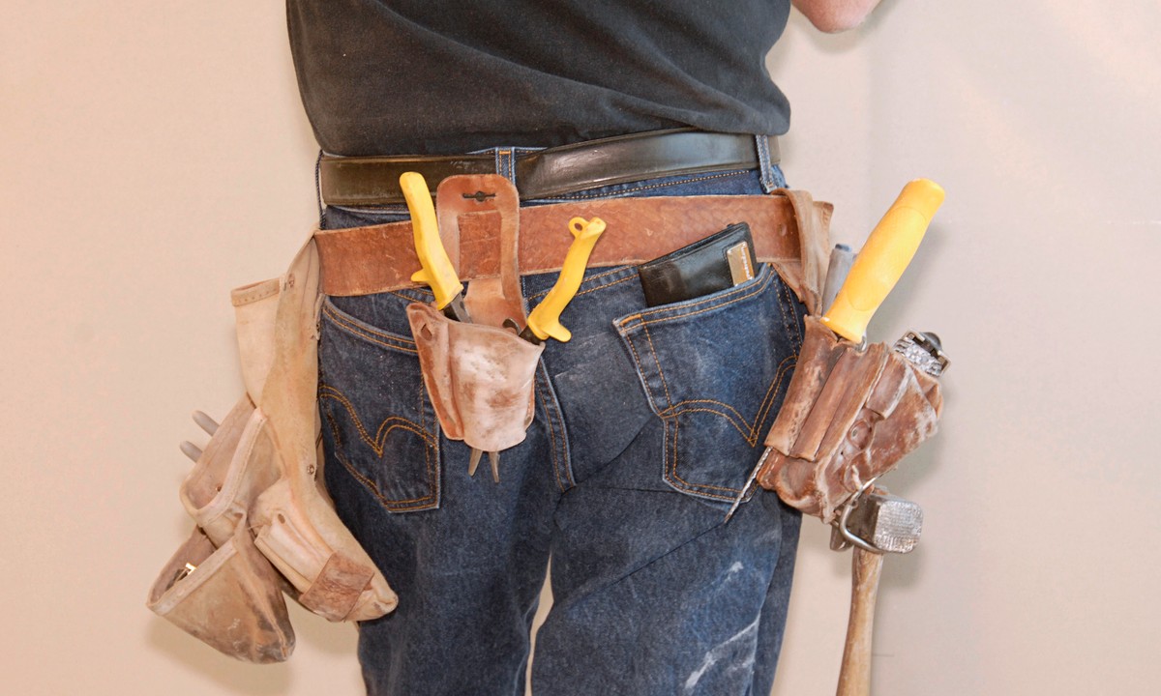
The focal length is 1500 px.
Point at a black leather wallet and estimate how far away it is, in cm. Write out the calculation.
Pixel: (700, 267)
Edge pixels: (643, 290), (753, 246)
Span in pixels = sqrt((753 - 643)^2 + (290 - 246)^2) = 118 px
True span ≈ 9.3 cm
Distance = focal length * true span / span in pixels = 1500 * 9.3 / 118 = 118.2 cm
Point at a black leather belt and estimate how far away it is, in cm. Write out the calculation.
Pixel: (550, 163)
Edge pixels: (319, 181), (776, 150)
Span in pixels = sqrt((776 - 319)^2 + (181 - 150)^2) = 458 px
True span ≈ 36.8 cm
Distance = focal length * true span / span in pixels = 1500 * 36.8 / 458 = 120.5 cm
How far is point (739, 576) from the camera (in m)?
1.20
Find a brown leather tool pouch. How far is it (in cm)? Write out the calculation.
Pixel: (480, 348)
Edge pixels: (477, 176), (482, 450)
Span in pixels = sqrt((482 - 477)^2 + (450 - 176)^2) = 274 px
True span ≈ 21.7 cm
Distance = focal length * true span / span in pixels = 1500 * 21.7 / 274 = 118.8 cm
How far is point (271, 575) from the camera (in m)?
1.33
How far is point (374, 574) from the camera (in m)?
1.31
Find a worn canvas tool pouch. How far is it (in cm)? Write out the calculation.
Pixel: (268, 494)
Edge pixels: (257, 661), (307, 244)
Span in pixels = sqrt((307 - 257)^2 + (661 - 244)^2) = 420 px
True span ≈ 37.1 cm
Distance = focal length * true span / span in pixels = 1500 * 37.1 / 420 = 132.5 cm
